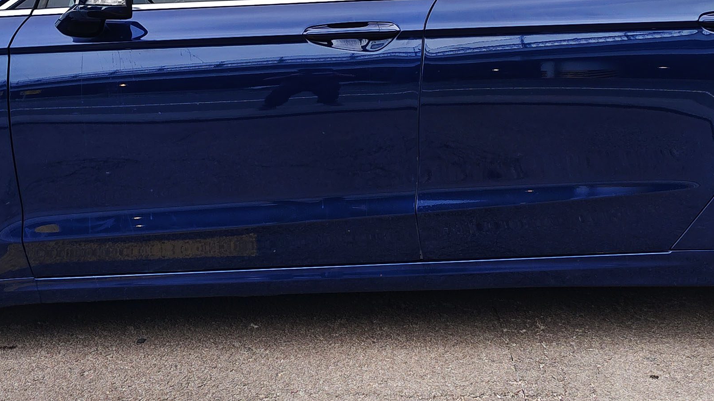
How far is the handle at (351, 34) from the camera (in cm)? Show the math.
Opposite edges: (304, 36), (396, 36)
Physical size ≈ 24.6 cm
Size in the image = 396 - 304 = 92 px
Focal length ≈ 1240 px
Depth = focal length · physical size / size in the image = 1240 · 24.6 / 92 = 331.6 cm
